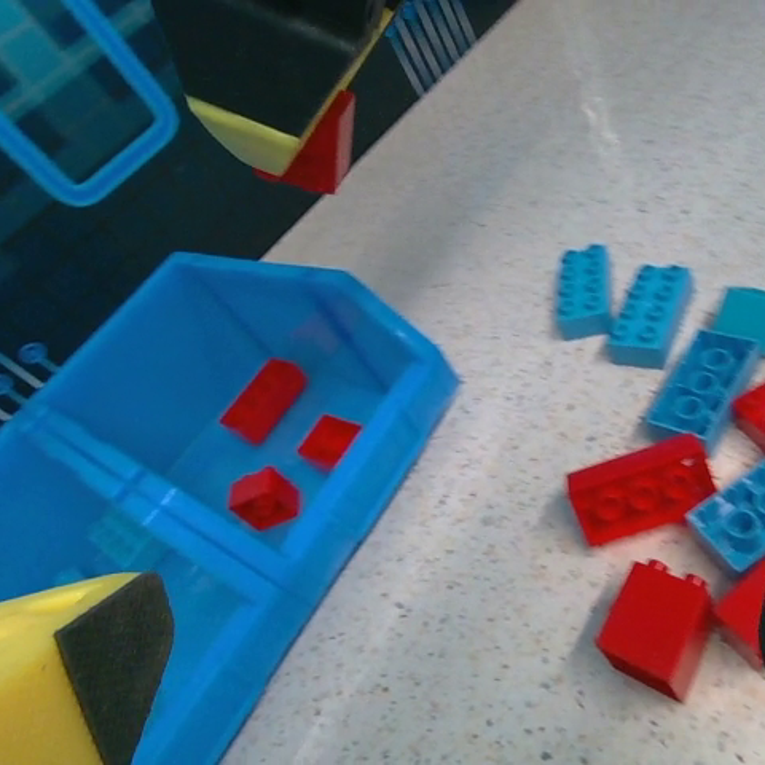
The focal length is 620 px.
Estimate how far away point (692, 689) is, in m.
0.247
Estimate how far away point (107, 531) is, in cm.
43.3
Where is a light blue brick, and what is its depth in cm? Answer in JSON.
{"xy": [644, 327], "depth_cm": 34.6}
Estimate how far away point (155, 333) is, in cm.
45.3
